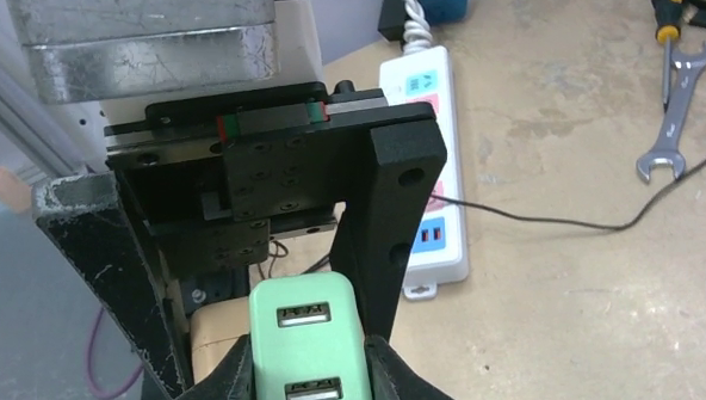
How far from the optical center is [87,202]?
123 millimetres

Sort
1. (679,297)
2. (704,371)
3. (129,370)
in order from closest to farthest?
1. (704,371)
2. (679,297)
3. (129,370)

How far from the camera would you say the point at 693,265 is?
368mm

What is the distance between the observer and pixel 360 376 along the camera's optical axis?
113mm

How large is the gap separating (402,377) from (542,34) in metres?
0.590

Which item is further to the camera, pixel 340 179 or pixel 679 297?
pixel 679 297

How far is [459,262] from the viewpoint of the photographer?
40.6 centimetres

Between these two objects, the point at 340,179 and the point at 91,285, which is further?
the point at 340,179

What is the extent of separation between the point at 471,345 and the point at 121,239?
307 millimetres

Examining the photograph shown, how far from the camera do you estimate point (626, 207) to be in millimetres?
417

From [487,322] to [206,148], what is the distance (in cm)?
30.5

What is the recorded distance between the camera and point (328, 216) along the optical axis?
0.212 m

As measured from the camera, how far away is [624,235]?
0.401m

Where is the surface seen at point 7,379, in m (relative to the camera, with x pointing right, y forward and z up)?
(-0.379, 0.528, -0.195)

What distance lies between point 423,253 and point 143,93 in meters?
0.350

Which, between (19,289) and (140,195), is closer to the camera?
(140,195)

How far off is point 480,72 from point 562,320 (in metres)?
0.323

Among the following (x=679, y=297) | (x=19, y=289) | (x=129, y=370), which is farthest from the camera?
(x=19, y=289)

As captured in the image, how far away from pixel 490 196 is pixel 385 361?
38.4 cm

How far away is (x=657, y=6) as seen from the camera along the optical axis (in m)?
0.538

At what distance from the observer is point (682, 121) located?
45.2 cm

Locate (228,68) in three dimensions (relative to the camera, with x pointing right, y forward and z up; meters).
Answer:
(-0.021, 0.086, 0.022)

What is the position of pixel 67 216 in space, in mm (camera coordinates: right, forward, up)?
(-70, 122, -4)
